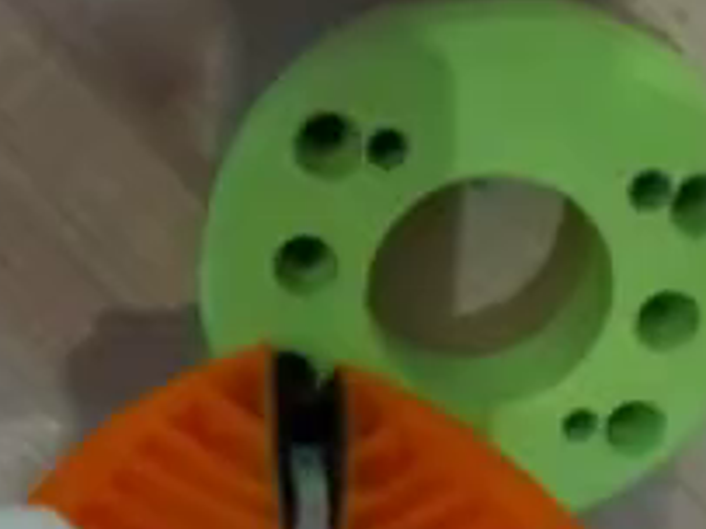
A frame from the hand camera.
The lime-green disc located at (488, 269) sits 215 millimeters from the camera.
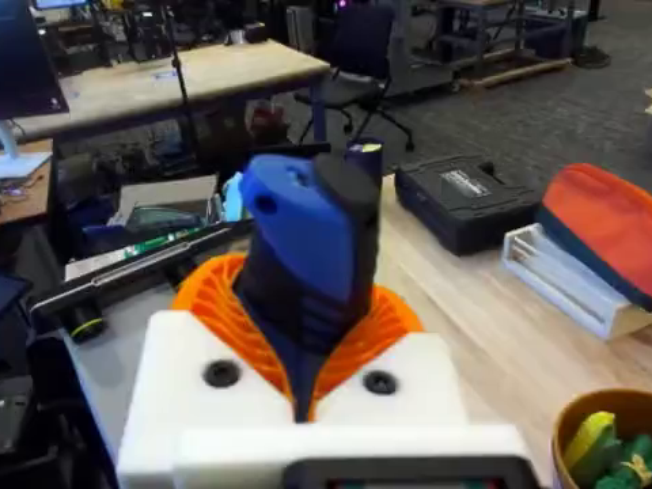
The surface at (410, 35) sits 4397 millimeters from the camera.
